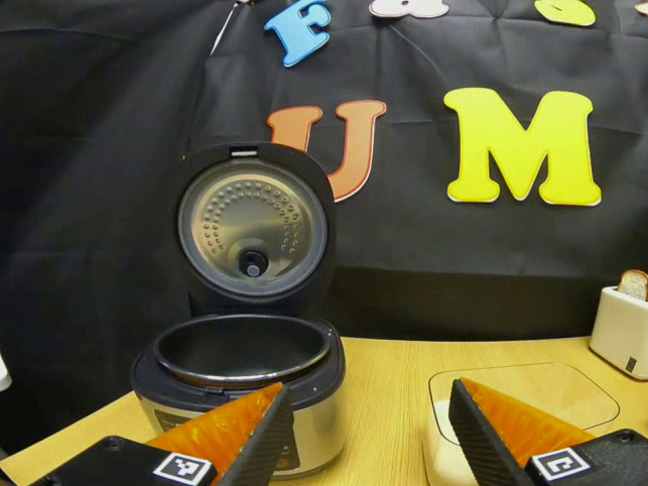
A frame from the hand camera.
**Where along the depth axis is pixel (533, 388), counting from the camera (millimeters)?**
373 mm

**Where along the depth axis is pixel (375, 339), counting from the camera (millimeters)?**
693 mm

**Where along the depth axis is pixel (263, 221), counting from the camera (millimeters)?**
407 mm

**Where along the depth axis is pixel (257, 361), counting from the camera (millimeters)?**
373 mm

